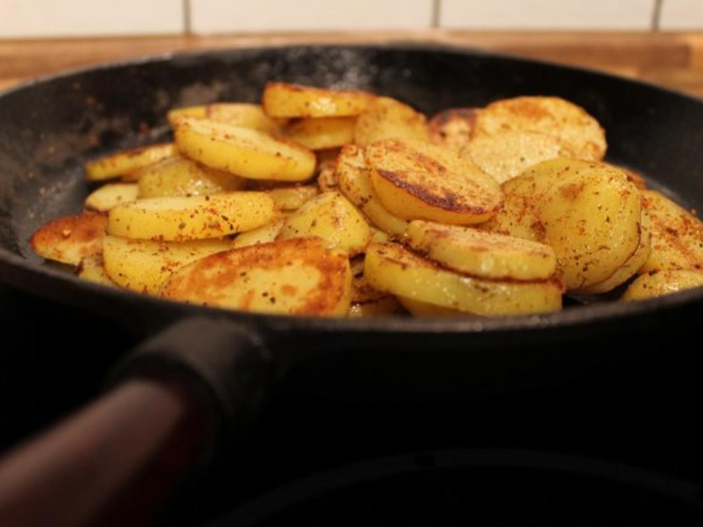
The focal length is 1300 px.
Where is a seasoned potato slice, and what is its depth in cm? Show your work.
Position in the image: (454, 285)
Opposite edges: (364, 266), (560, 308)
Span in pixels = √((560 - 364)² + (308 - 266)²) = 200 px
Actual span ≈ 6.0 cm
Distance from the camera = focal length × actual span / span in pixels = 1300 × 6.0 / 200 = 39.0 cm
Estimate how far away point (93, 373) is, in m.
0.387
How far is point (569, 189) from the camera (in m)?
0.459
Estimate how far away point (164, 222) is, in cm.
44.8
